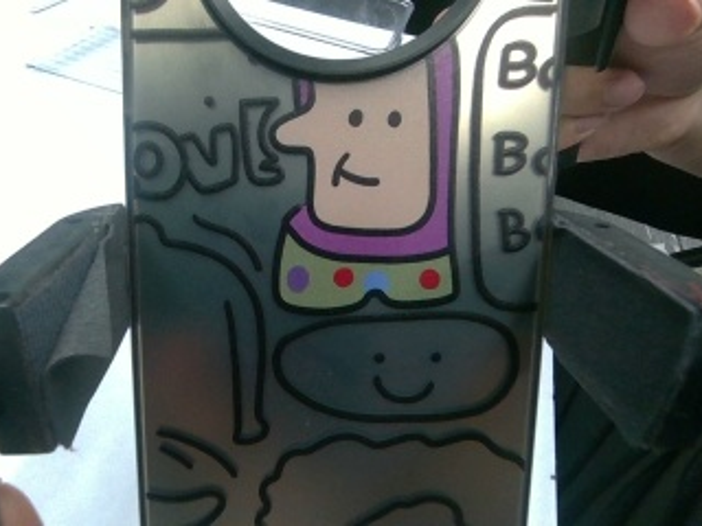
### How far off is pixel (143, 55) from pixel (696, 303)? In cm, please. Tell me briefly.
Close to 9.4 centimeters.

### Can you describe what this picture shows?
A flat, see-through item with a round cutout and cartoon drawings is held up between two dark gripper jaws, with a person's fingers visible nearby.

### If I'm looking through this camera, how far away is the case at (341, 272)? In cm, please. Tell me briefly.
That's 8.6 centimeters.

### Next, the distance between pixel (80, 176) and the case at (341, 272). In cm, please. Tell me briefly.
I'd say 22.5 centimeters.

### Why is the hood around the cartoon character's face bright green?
The hood around the character's face is actually purple, not green.

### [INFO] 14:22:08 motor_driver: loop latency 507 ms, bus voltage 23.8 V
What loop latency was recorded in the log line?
The recorded loop latency was 507 ms.

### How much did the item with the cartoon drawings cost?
The photo can't tell me that.

